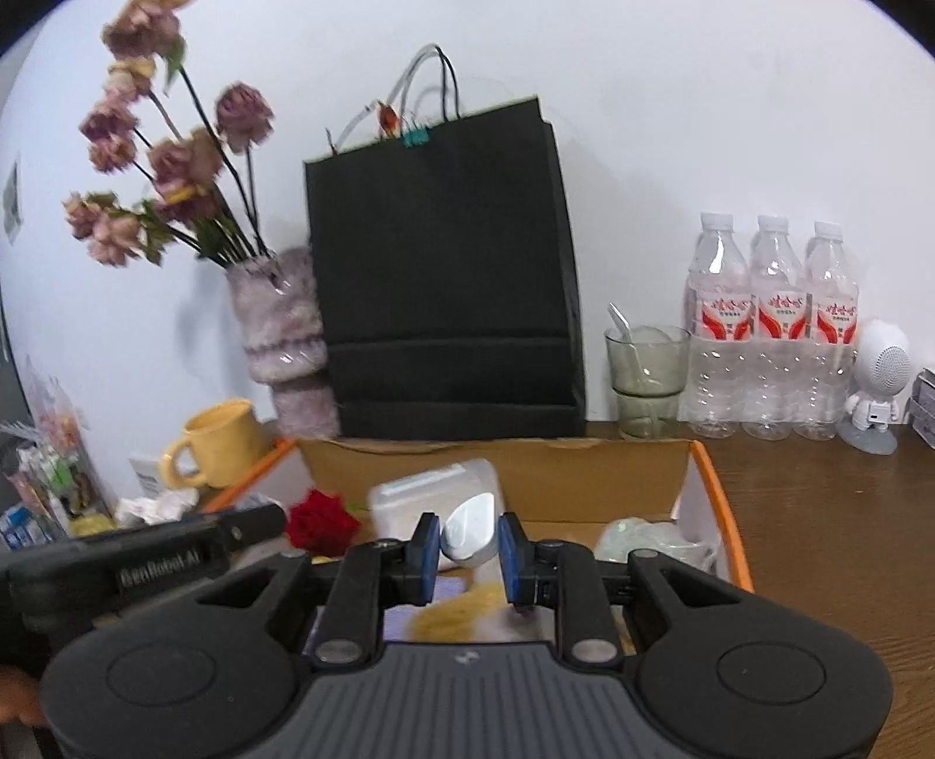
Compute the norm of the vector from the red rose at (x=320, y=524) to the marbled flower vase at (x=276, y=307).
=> 0.266 m
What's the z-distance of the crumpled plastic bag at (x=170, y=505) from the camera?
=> 0.392 m
